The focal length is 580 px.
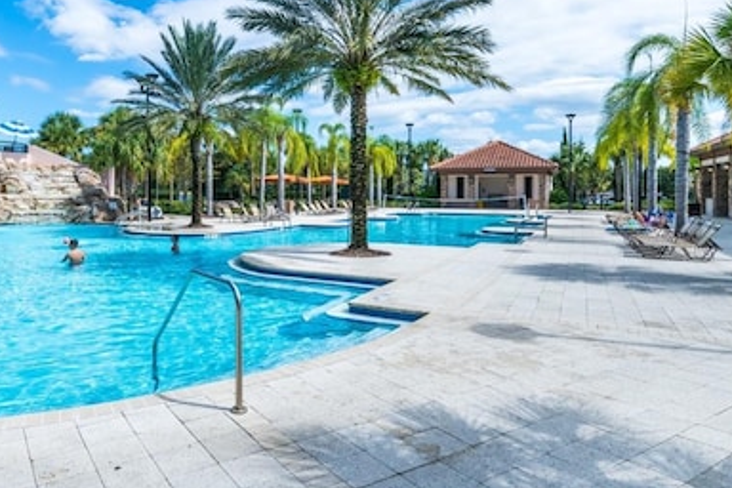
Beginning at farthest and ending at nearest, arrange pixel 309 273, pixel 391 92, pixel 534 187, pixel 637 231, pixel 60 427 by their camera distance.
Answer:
pixel 534 187
pixel 637 231
pixel 391 92
pixel 309 273
pixel 60 427

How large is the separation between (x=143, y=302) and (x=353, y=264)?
479cm

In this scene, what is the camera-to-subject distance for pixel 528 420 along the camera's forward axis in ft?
15.0

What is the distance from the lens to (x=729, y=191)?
32071 mm

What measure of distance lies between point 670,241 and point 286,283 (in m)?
10.1

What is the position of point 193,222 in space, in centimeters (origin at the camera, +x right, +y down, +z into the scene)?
(-781, -101, 2510)

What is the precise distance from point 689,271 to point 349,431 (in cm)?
1083

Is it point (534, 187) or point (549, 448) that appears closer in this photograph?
point (549, 448)

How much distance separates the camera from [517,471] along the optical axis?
147 inches

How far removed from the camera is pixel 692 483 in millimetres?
3700

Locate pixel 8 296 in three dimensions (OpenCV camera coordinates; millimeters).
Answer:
(-7521, 1110, 11374)

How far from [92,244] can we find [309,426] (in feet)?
62.7

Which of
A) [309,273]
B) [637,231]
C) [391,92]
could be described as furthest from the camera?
[637,231]

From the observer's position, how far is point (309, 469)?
3.60 meters

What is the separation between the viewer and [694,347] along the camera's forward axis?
6767mm

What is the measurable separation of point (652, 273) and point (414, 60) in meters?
7.34

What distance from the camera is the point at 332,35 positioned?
47.4 feet

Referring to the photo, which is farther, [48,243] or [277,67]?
[48,243]

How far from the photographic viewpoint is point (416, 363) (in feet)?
19.4

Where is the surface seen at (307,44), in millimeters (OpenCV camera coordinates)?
(-1488, -5036, 14052)

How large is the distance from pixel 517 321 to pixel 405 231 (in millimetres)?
20942

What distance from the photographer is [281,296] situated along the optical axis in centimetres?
1184

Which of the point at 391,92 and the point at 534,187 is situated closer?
the point at 391,92
